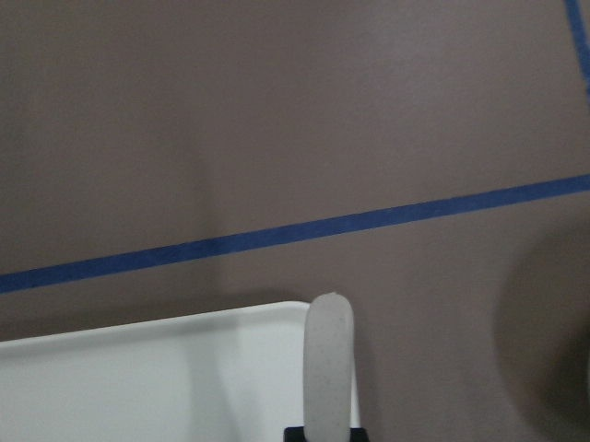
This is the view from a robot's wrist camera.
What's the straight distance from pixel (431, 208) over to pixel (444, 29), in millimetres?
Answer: Approximately 112 millimetres.
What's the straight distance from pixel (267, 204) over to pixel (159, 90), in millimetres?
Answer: Approximately 90 millimetres.
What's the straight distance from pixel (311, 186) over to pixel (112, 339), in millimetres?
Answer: Approximately 136 millimetres.
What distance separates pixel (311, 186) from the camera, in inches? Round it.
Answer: Depth: 10 inches.
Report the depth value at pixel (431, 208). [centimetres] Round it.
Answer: Roughly 25 centimetres from the viewpoint.
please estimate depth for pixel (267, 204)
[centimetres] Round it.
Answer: The camera is 24 centimetres from pixel (267, 204).
